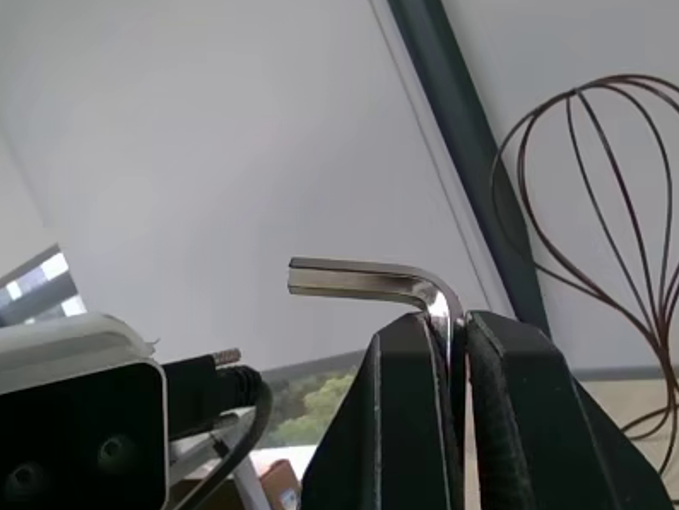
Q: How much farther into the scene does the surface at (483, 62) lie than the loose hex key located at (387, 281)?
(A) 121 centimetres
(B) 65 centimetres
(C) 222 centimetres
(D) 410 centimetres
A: B
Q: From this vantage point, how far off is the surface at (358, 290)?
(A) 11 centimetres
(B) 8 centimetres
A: A
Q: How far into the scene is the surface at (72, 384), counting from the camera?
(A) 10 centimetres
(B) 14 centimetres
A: B
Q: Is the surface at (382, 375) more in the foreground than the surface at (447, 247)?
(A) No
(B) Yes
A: B
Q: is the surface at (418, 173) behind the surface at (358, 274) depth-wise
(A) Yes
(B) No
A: A
